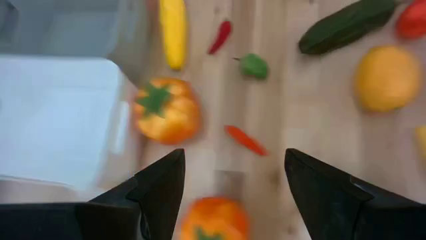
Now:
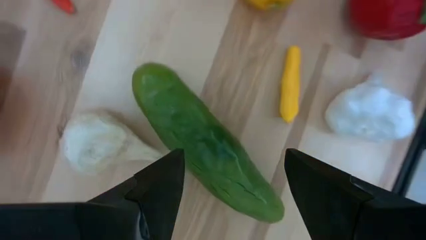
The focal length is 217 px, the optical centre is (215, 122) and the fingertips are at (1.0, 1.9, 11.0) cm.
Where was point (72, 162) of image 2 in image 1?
out of view
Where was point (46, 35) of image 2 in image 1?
[255, 172]
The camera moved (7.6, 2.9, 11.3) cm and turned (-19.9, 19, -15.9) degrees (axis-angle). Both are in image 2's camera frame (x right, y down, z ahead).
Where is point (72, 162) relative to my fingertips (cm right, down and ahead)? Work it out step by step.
Match in image 1: out of view, so can't triangulate
Depth by eye ~ 13.0 cm
Right of the camera = (x - centre x) * depth / focal length = (72 - 215) * 13.0 / 217 = -8.6 cm
Down from the camera = (y - centre y) * depth / focal length = (162 - 122) * 13.0 / 217 = 2.4 cm
Offset = (right, down, depth) - fingertips = (-8.6, 2.4, 13.0) - (1.0, 1.9, 11.0) = (-9.6, 0.5, 2.0) cm
If I closed now, would that point be between the fingertips? no
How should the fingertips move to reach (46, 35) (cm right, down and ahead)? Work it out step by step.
Match in image 1: (255, 172)
Lens distortion: small
Without the rotation = (255, 172) rotated by (19.9, -19, 15.9) degrees = (178, 95)
Shift in x = 178 - 46 = 132 px
Pixels from centre = 178 - 215 = -37 px
Depth = (focal length * move right - pixels from centre * move ahead) / shift = (217 * 7.6 - (-37) * 11.3) / 132 = (1649.2 - (-418.1)) / 132 = 2067.3 / 132 = 15.7 cm
Right of the camera ~ -12.4 cm
Down from the camera ~ -6.4 cm
Offset = (right, down, depth) - fingertips = (-12.4, -6.4, 15.7) - (1.0, 1.9, 11.0) = (-13.4, -8.3, 4.7) cm
If I closed now, would that point be between the fingertips? no
